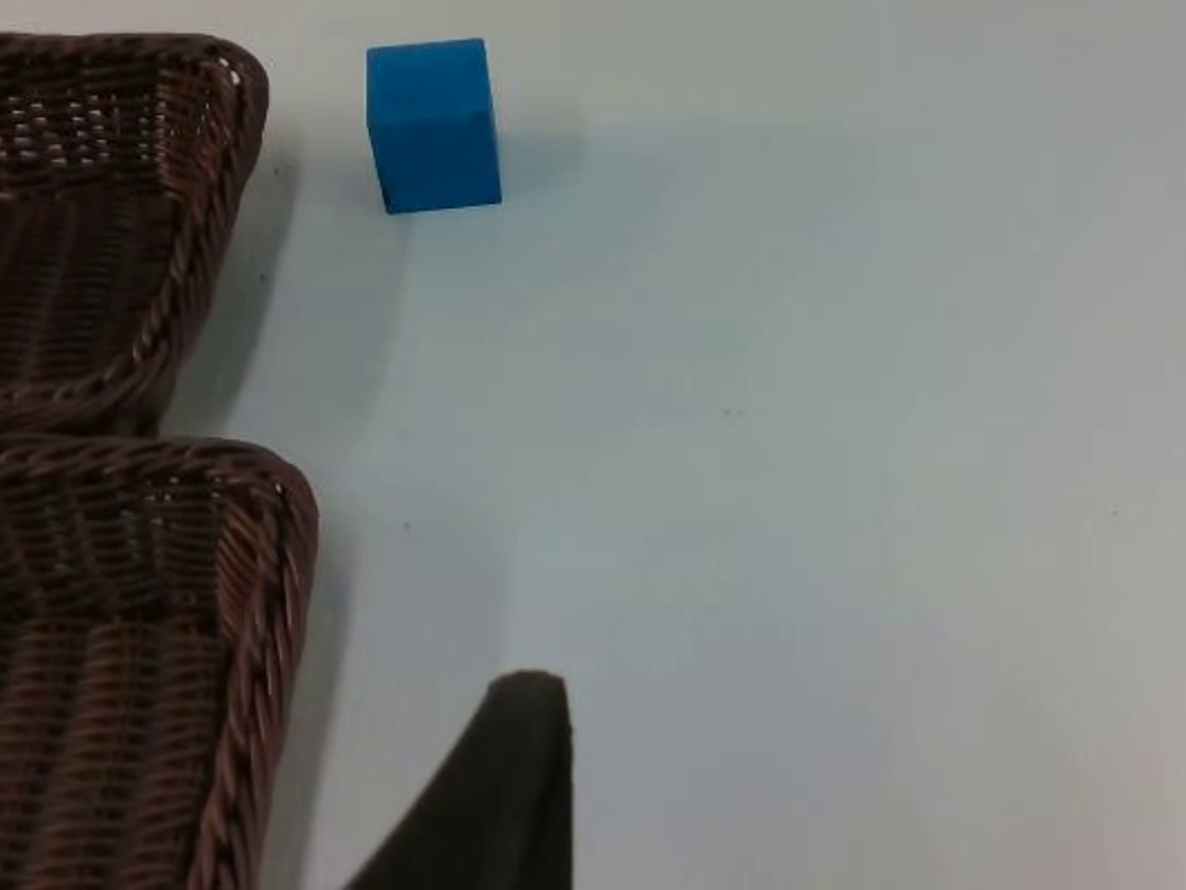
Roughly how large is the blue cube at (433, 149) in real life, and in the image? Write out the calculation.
Real size: about 6.8 cm
Edge pixels: (423, 45), (439, 210)
Size in pixels = sqrt((439 - 423)^2 + (210 - 45)^2) = 166 px
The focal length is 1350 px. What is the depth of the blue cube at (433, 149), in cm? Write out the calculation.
Distance from the camera = focal length * real size / size in pixels = 1350 * 6.8 / 166 = 55.3 cm
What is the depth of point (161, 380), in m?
0.442
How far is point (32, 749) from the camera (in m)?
0.406
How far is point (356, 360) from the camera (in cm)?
51.9
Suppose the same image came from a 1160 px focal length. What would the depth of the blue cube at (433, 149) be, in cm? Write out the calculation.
Distance from the camera = focal length * real size / size in pixels = 1160 * 6.8 / 166 = 47.5 cm
